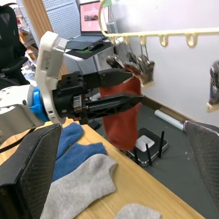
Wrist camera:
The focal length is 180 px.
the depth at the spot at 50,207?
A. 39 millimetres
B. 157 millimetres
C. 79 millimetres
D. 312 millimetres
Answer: D
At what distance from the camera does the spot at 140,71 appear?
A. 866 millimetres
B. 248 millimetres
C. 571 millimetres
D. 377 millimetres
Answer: B
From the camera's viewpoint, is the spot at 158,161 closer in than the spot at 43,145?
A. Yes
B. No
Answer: B
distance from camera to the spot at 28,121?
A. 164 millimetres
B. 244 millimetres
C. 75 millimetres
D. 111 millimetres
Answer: B
